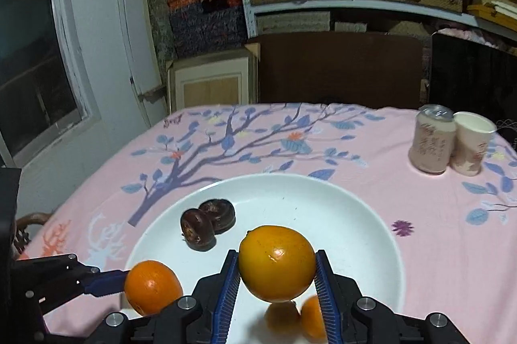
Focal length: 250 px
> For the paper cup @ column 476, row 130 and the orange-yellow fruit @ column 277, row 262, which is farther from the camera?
That would be the paper cup.
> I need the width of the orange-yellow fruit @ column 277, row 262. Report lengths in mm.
I'd put it at 36mm.
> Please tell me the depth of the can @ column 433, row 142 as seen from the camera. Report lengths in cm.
The can @ column 433, row 142 sits about 29.1cm away.
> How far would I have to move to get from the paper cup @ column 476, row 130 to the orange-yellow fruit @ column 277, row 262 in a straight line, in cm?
I get 34.0cm.
